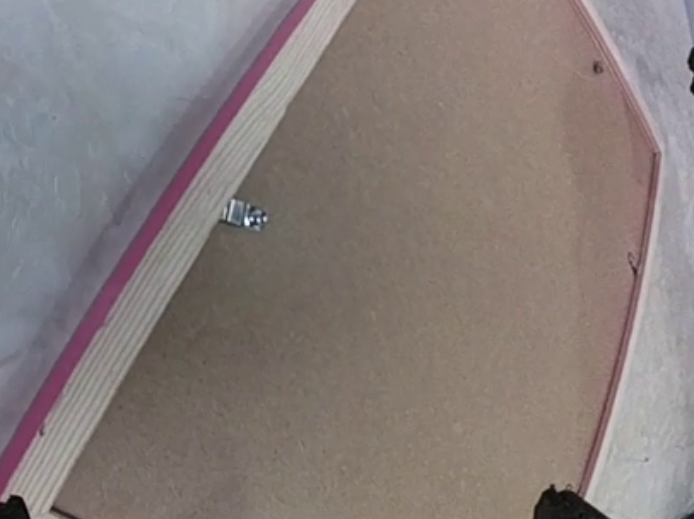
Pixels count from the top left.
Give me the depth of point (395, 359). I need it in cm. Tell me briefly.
Around 24.7 cm.
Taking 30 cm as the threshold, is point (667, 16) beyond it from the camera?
yes
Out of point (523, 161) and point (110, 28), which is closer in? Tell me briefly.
Point (110, 28) is nearer.
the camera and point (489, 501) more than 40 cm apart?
no
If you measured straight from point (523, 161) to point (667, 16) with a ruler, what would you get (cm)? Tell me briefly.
Roughly 46.6 cm in a straight line.
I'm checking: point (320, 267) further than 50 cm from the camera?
no
